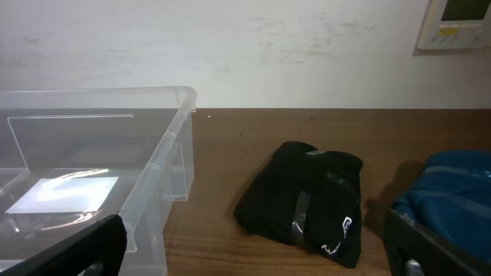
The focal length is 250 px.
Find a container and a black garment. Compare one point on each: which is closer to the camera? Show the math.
Container: at (96, 144), depth ≈ 39.1 cm
Black garment: at (302, 171), depth ≈ 31.5 cm
Depths: 31.5 < 39.1
Closer: black garment
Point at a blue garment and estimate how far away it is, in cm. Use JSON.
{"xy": [446, 202], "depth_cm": 26.2}
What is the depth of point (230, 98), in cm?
62.7
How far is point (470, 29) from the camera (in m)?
0.525
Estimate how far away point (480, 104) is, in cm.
61.0
